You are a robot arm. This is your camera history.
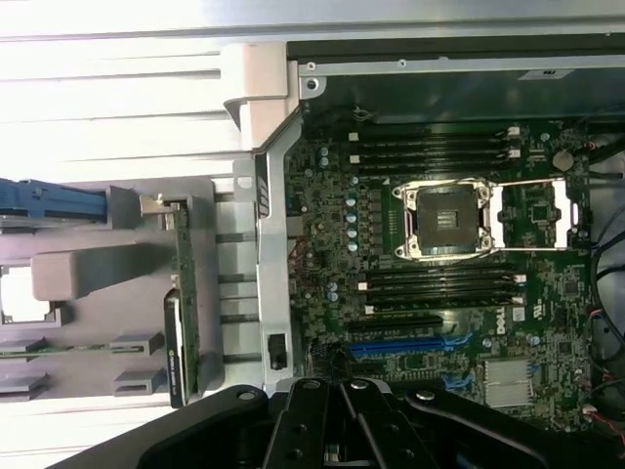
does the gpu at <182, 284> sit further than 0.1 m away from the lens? Yep
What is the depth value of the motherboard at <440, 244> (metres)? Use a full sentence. The camera is separated from the motherboard at <440, 244> by 0.362 m.
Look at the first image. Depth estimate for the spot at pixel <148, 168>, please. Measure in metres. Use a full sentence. The distance between the lens and the spot at pixel <148, 168> is 0.372 m.
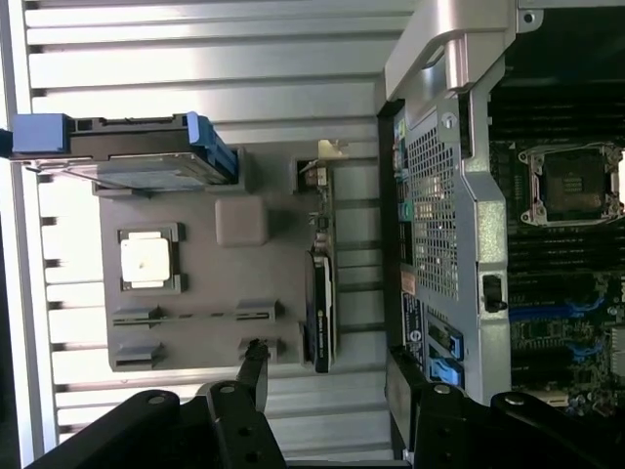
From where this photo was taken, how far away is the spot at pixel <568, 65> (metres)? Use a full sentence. The depth at the spot at pixel <568, 65> is 0.306 m.
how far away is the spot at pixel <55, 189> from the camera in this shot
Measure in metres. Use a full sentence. The camera sees the spot at pixel <55, 189> at a depth of 0.362 m.
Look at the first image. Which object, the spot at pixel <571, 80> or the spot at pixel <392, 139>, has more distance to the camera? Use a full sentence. For the spot at pixel <571, 80> versus the spot at pixel <392, 139>, the deeper object is the spot at pixel <392, 139>.
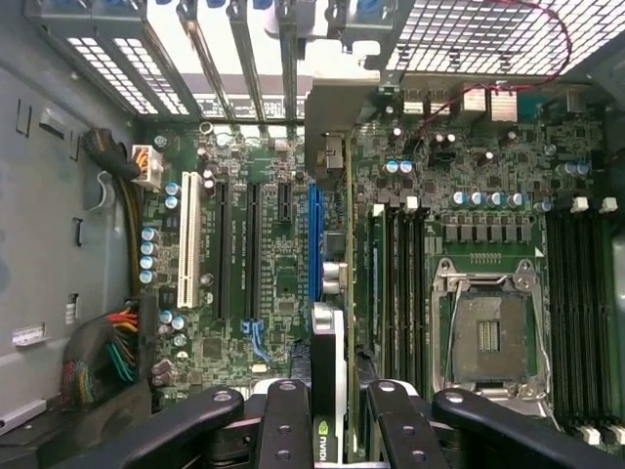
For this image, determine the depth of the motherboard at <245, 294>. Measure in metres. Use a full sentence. The camera is separated from the motherboard at <245, 294> by 0.251 m.
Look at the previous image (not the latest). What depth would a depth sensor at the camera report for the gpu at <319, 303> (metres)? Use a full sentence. The estimated depth of the gpu at <319, 303> from the camera is 0.287 m.
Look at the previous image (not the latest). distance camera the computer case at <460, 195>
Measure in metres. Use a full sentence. The distance between the lens and the computer case at <460, 195> is 0.218 m.
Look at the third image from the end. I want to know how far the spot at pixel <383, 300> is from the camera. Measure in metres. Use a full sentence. The picture puts the spot at pixel <383, 300> at a depth of 0.360 m.
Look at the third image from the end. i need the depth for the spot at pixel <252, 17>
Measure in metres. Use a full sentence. The spot at pixel <252, 17> lies at roughly 0.369 m from the camera.
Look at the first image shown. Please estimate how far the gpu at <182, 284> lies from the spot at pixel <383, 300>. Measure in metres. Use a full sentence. Going straight from the gpu at <182, 284> to the spot at pixel <383, 300> covers 0.180 m.
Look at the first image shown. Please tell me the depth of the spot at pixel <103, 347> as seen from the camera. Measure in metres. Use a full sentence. The estimated depth of the spot at pixel <103, 347> from the camera is 0.355 m.
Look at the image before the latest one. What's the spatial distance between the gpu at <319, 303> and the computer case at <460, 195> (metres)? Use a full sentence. The straight-line distance between the gpu at <319, 303> and the computer case at <460, 195> is 0.127 m.
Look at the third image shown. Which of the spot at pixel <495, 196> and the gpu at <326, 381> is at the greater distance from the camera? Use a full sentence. Between the spot at pixel <495, 196> and the gpu at <326, 381>, the one lying at greater depth is the spot at pixel <495, 196>.
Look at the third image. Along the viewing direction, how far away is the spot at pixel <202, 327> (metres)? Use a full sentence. The depth of the spot at pixel <202, 327> is 0.249 m.
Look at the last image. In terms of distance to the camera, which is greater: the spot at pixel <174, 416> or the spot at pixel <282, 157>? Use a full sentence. Looking at the spot at pixel <174, 416> and the spot at pixel <282, 157>, the one further back is the spot at pixel <282, 157>.
